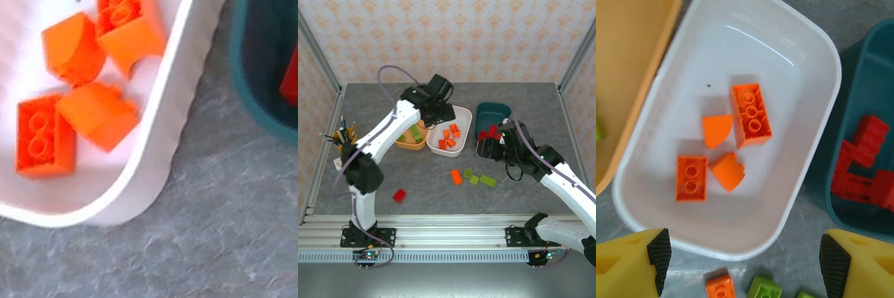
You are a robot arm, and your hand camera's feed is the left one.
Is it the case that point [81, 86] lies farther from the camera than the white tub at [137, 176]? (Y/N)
Y

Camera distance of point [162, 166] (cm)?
approx. 31.9 cm

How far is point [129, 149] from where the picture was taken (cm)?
approx. 35.2 cm

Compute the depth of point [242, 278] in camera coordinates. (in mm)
approx. 304 mm

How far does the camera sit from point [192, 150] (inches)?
approx. 13.4 in

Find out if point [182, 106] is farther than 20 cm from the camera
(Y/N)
Y

